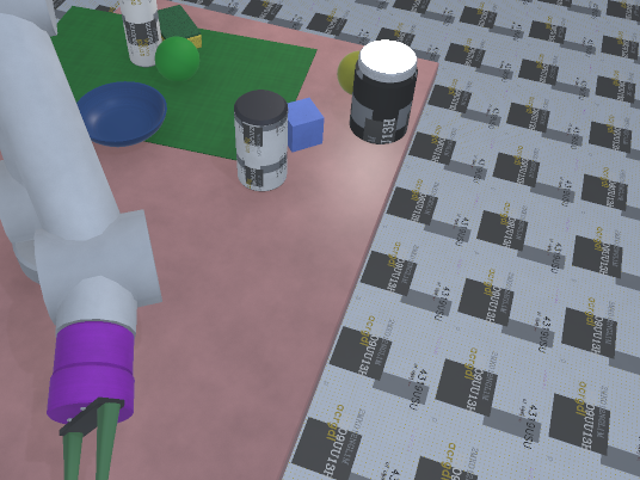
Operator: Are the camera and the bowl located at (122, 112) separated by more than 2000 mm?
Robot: no
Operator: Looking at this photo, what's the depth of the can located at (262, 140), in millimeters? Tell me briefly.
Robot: The depth of the can located at (262, 140) is 849 mm.
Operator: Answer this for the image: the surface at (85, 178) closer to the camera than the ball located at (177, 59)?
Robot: yes
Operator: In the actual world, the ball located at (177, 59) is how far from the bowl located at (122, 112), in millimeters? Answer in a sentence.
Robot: A straight line from the ball located at (177, 59) to the bowl located at (122, 112) would be 112 mm long.
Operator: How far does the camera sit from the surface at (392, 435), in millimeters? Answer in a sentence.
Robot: Seen from the camera, the surface at (392, 435) lies at a depth of 1608 mm.
